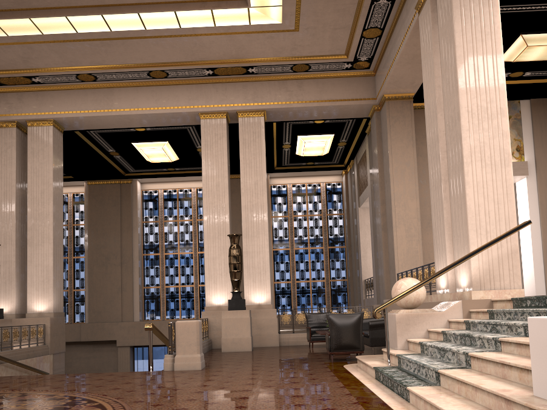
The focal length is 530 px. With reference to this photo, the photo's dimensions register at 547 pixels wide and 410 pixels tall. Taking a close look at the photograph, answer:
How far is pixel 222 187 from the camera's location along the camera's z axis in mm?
14496

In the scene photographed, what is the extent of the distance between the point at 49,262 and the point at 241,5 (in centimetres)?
814

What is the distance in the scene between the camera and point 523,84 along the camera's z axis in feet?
46.3

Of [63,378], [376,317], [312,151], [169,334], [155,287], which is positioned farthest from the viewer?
[155,287]

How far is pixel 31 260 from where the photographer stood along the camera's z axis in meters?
14.1

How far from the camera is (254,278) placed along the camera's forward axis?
1400cm

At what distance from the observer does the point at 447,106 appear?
8.64 metres

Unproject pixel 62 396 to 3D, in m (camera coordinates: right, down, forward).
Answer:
(-2.51, 2.27, 6.09)

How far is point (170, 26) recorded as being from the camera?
1237 cm

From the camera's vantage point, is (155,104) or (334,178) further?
(334,178)

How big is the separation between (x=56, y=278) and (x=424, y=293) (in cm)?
1042

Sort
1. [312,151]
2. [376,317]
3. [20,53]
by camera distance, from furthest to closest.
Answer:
[312,151] → [20,53] → [376,317]

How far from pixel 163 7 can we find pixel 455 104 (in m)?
6.69

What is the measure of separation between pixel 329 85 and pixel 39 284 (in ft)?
31.0

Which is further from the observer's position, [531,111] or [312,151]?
[312,151]

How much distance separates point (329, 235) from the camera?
21629mm

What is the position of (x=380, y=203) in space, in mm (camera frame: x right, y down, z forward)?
(2858, -36, 14359)

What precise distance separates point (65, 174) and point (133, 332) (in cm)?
672

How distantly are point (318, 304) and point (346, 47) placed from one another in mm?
10774

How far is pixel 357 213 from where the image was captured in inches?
764

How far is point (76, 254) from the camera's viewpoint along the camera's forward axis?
21.6 metres

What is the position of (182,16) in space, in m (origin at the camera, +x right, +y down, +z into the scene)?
(-1.97, -4.04, 11.99)

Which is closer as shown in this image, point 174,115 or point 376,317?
point 376,317
